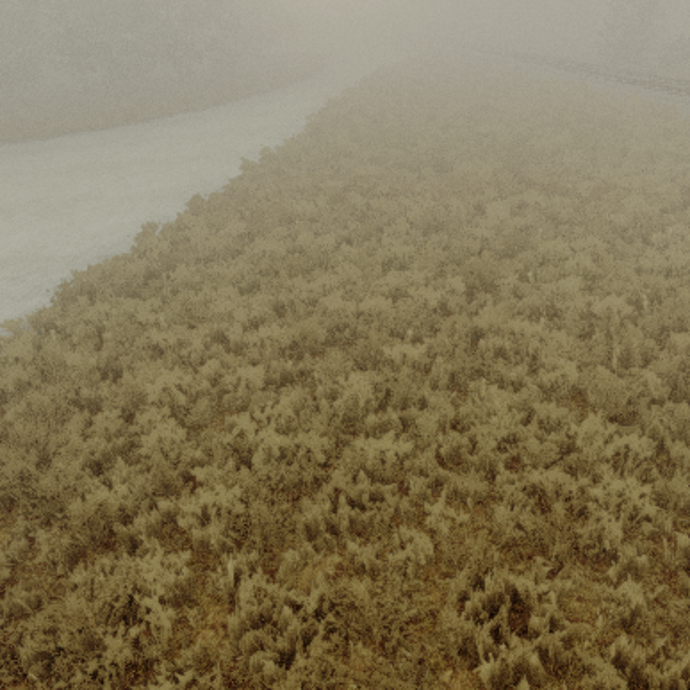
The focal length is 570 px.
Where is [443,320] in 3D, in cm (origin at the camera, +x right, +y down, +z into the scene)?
(169, -46, 958)

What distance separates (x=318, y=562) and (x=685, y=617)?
337cm

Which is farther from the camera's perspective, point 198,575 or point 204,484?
point 204,484

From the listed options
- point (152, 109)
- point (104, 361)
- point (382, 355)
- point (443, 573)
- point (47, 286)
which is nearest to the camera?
point (443, 573)

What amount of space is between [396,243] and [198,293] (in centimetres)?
409

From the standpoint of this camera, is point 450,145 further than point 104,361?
Yes

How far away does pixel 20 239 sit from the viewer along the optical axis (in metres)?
17.1

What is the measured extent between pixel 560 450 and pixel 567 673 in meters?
2.55

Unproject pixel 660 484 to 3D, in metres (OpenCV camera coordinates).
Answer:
(3.36, 1.45, 5.99)

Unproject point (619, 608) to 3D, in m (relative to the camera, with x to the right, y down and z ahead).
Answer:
(2.38, 2.24, 5.03)

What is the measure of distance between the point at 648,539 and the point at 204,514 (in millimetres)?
4717

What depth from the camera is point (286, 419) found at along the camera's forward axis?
293 inches

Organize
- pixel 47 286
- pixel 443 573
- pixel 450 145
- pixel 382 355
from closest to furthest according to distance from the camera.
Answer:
pixel 443 573, pixel 382 355, pixel 47 286, pixel 450 145

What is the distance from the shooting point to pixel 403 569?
5770 millimetres

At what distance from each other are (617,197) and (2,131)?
99.3 feet

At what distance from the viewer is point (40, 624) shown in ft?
18.8

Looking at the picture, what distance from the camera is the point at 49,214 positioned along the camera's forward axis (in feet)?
62.5

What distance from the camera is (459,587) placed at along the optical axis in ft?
17.6

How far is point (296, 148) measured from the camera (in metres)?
20.5

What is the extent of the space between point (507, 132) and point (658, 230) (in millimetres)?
8780

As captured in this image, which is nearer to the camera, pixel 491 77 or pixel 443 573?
pixel 443 573

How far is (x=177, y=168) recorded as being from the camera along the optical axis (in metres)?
22.8
